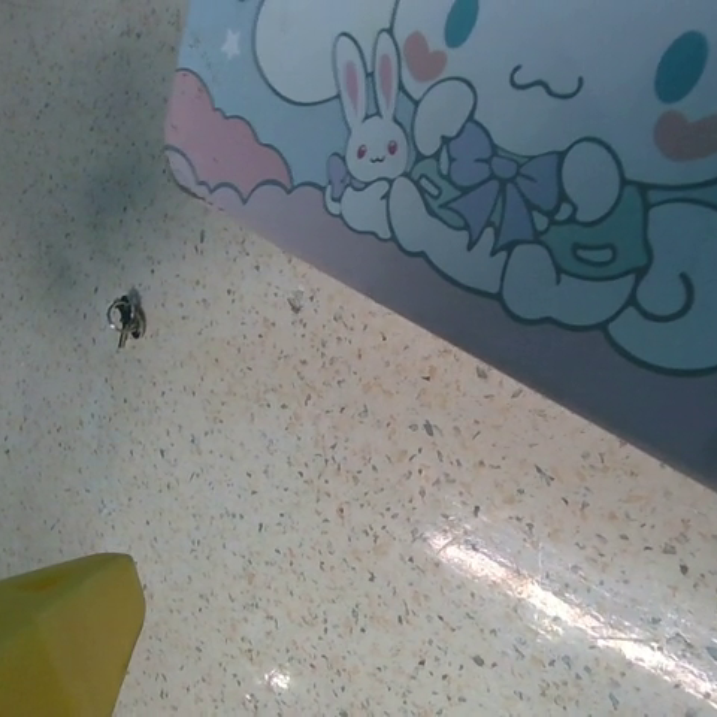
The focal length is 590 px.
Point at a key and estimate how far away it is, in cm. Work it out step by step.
Location: (124, 317)
Edges: (117, 298), (133, 337)
Apparent size = sqrt((133 - 117)^2 + (337 - 298)^2) = 42 px
Actual size ≈ 2.0 cm
Distance from the camera = focal length * actual size / apparent size = 590 * 2.0 / 42 = 28.1 cm
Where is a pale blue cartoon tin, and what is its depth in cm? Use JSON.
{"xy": [568, 194], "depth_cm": 8.1}
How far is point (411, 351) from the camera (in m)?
0.19
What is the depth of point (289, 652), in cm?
23.4
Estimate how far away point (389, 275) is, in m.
0.10
